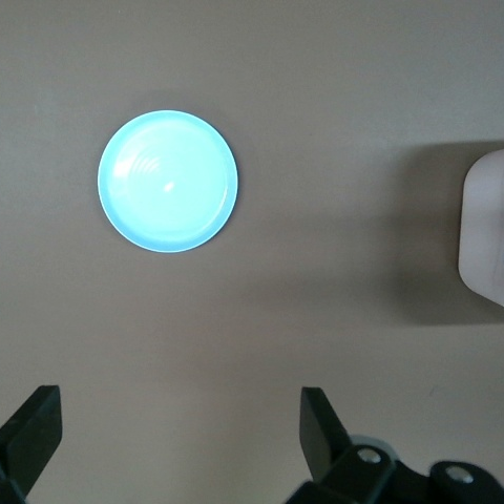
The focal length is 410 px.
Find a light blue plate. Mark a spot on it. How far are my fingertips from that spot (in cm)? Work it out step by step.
Where the fingertips would meet: pixel (180, 410), depth ≈ 16.4 cm
Light blue plate: pixel (168, 172), depth ≈ 55.0 cm
Forward = object depth - fingertip depth = 55.0 - 16.4 = 38.6 cm
Right of the fingertips ≈ -4.0 cm
Down from the fingertips ≈ -17.5 cm
Straight-line distance = sqrt(forward^2 + right^2 + down^2) = sqrt(38.6^2 + (-4.0)^2 + (-17.5)^2) = 42.6 cm
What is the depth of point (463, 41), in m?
0.525
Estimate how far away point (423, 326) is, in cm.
59.0
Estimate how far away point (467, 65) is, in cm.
53.0
